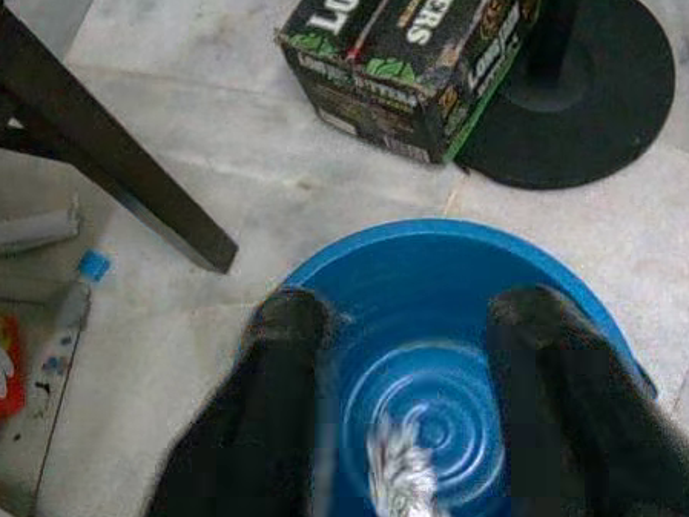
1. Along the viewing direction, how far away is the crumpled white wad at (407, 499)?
About 573 millimetres
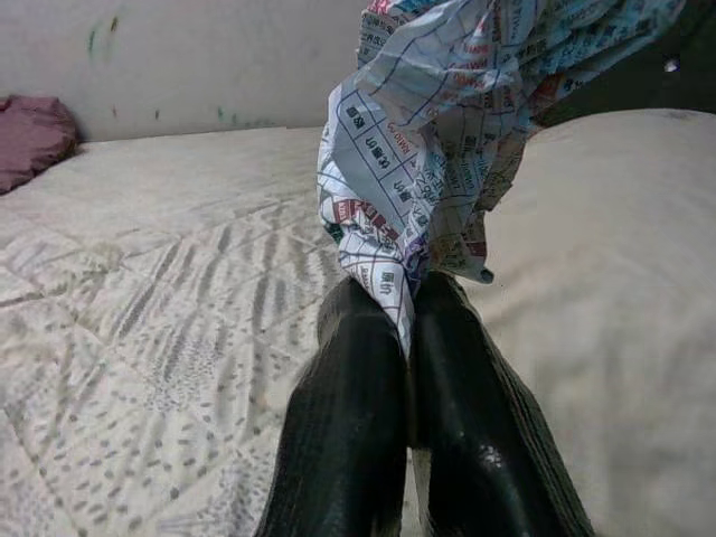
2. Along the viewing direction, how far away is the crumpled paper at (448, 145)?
About 88 millimetres
